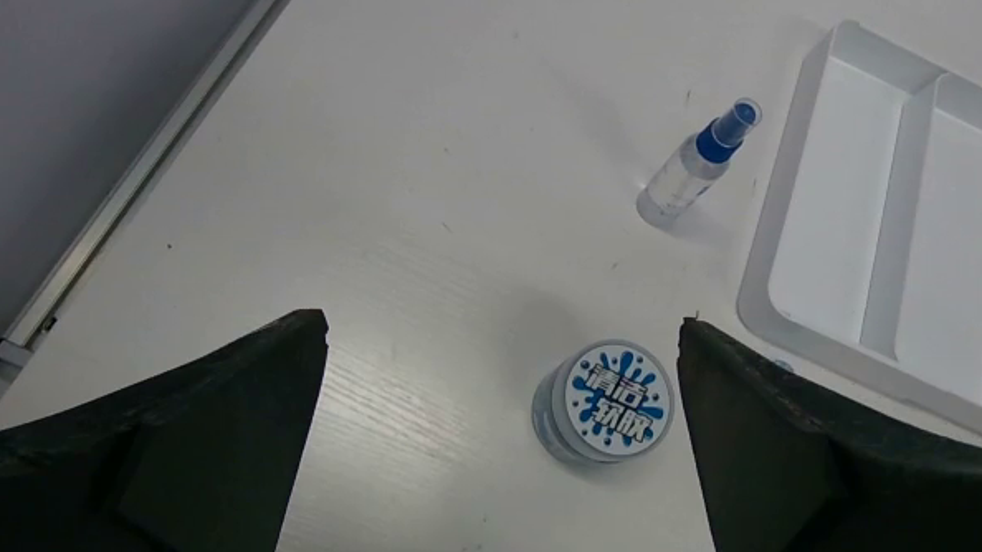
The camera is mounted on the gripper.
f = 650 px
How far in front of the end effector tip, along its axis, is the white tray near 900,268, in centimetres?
20.8

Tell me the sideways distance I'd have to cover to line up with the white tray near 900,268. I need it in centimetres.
right 27.4

